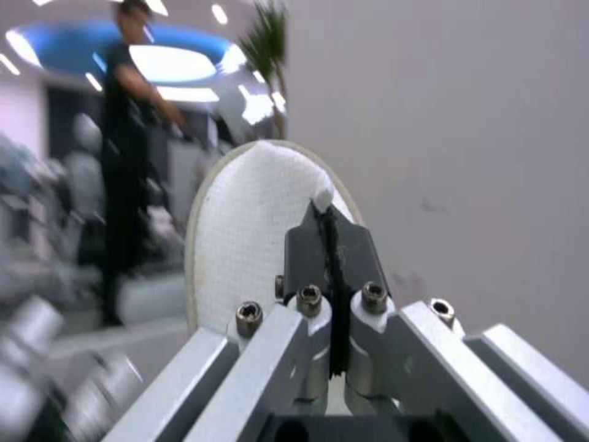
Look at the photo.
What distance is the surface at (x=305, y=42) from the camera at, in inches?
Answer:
About 77.9 in from the camera.
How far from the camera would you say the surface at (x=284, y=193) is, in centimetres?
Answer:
Maybe 15.8 cm.
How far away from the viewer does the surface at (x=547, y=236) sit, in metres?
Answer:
Close to 0.992 m.
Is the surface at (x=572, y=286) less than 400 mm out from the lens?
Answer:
No.
